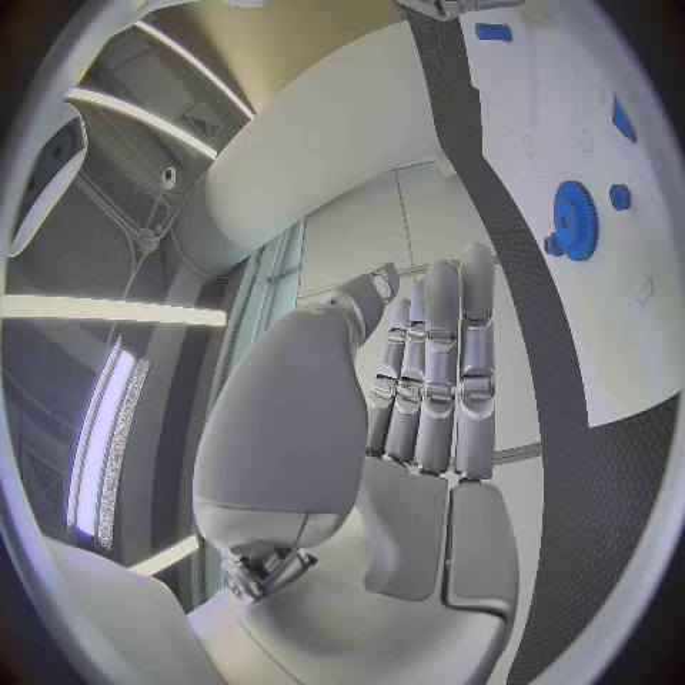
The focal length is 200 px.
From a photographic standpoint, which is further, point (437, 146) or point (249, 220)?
point (249, 220)

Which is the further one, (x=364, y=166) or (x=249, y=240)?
(x=249, y=240)

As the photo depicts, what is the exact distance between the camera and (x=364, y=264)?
1.241 metres

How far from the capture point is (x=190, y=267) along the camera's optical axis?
1.416 metres

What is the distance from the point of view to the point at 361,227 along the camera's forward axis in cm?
137.3

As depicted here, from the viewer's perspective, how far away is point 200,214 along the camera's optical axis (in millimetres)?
1144

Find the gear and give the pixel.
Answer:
(575, 219)

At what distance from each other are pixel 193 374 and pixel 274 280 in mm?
1125

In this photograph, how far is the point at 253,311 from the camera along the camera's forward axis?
1.730 m

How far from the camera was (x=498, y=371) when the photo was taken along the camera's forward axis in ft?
2.449

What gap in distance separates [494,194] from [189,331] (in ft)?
6.012

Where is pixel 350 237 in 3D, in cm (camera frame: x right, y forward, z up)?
(3.6, 138.8, 65.9)

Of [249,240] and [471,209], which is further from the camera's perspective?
[249,240]

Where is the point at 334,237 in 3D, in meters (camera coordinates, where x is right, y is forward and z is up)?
(-0.088, 1.470, 0.699)

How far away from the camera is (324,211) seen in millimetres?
1667

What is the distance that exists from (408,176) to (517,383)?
1.487m

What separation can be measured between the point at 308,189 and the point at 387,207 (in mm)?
601

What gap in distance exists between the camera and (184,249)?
1.304m
